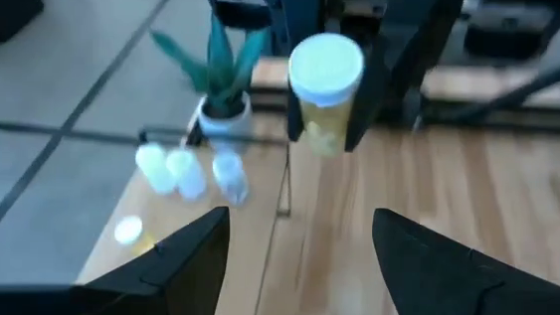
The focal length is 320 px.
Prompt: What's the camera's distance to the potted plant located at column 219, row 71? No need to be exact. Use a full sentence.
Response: Relative to the camera, the potted plant located at column 219, row 71 sits at a depth of 0.50 m.

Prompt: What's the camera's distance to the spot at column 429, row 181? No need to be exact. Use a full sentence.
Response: Relative to the camera, the spot at column 429, row 181 sits at a depth of 0.56 m.

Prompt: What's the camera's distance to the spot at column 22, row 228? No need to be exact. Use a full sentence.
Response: Relative to the camera, the spot at column 22, row 228 sits at a depth of 1.53 m.

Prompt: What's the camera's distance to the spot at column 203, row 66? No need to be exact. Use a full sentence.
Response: Relative to the camera, the spot at column 203, row 66 sits at a depth of 0.54 m.

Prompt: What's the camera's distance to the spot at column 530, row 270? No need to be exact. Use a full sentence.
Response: Relative to the camera, the spot at column 530, row 270 sits at a depth of 0.45 m.

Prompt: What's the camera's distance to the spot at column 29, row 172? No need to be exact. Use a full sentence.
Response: Relative to the camera, the spot at column 29, row 172 sits at a depth of 1.76 m.

